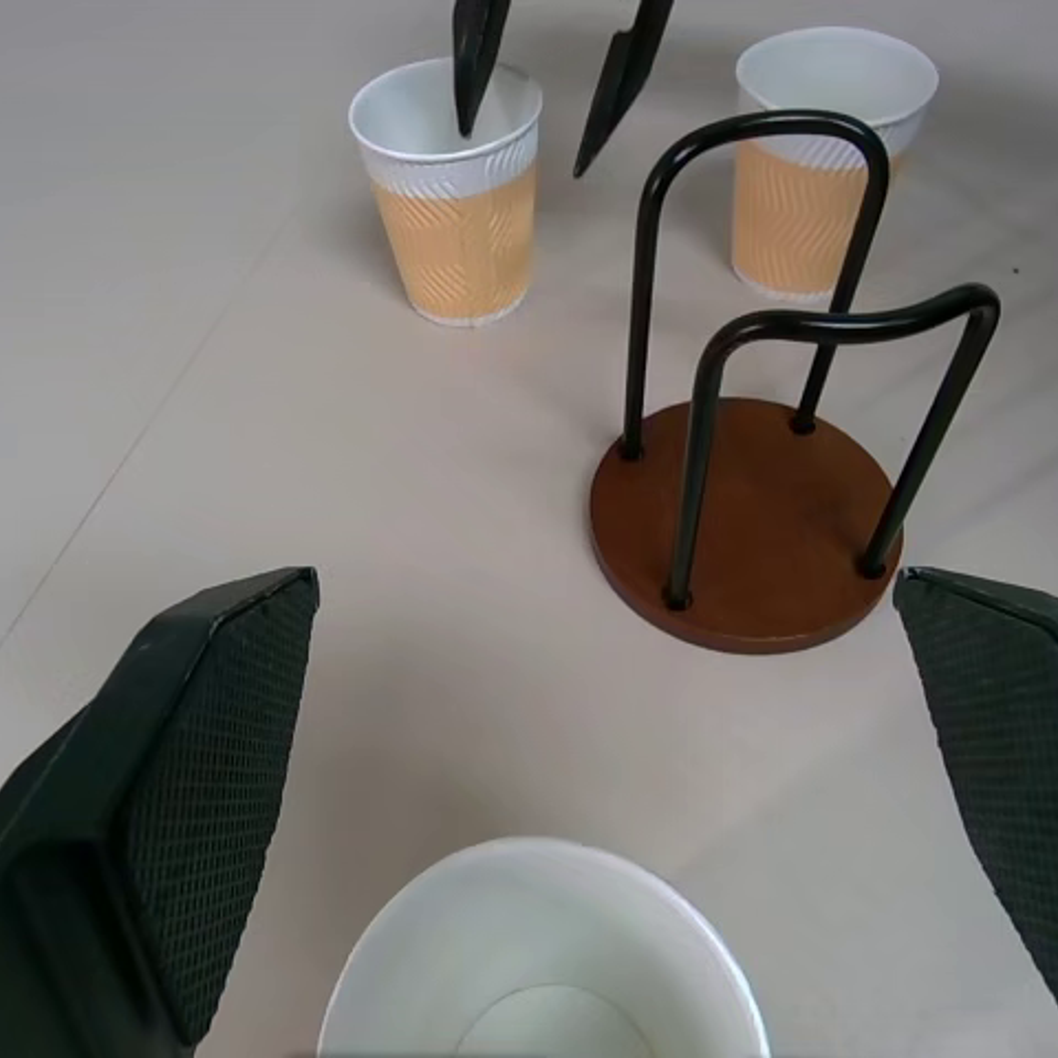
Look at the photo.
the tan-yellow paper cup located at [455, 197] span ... 103 mm
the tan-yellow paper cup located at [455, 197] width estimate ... 62 mm
